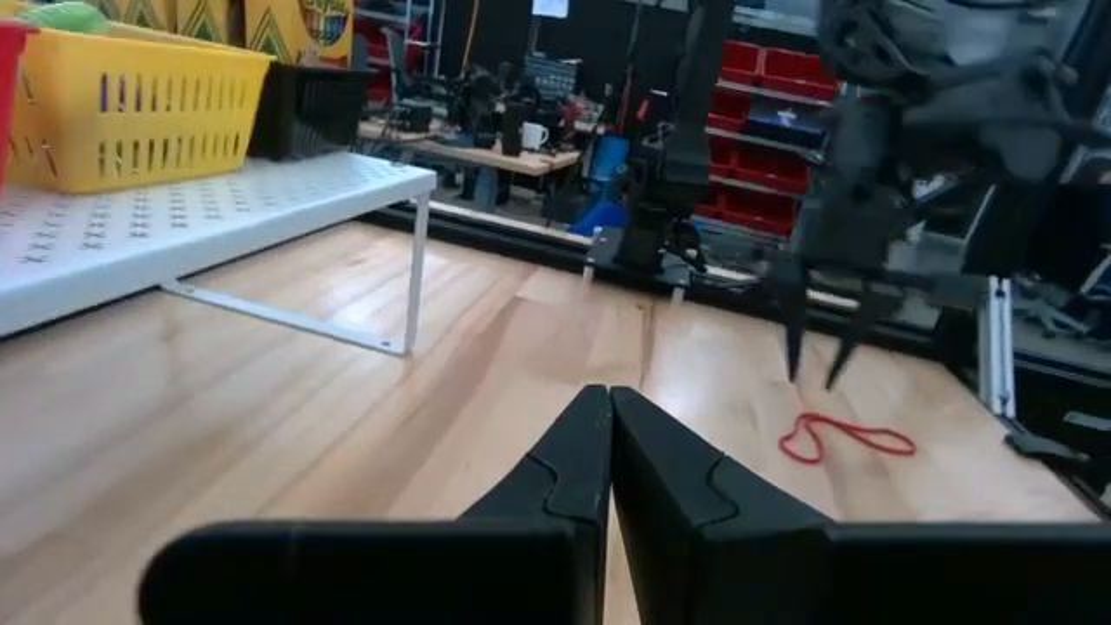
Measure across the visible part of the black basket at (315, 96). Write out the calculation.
True size ≈ 5.1 cm
Edges: (306, 156), (315, 68)
Apparent size = √((315 − 306)² + (156 − 68)²) = 88 px
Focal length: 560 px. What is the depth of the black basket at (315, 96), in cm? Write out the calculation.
Depth = focal length × true size ÷ apparent size = 560 × 5.1 ÷ 88 = 32.5 cm
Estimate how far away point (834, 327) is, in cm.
64.3
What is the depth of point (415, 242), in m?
0.39
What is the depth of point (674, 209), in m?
0.64
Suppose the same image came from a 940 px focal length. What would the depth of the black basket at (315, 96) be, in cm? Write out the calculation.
Depth = focal length × true size ÷ apparent size = 940 × 5.1 ÷ 88 = 54.5 cm
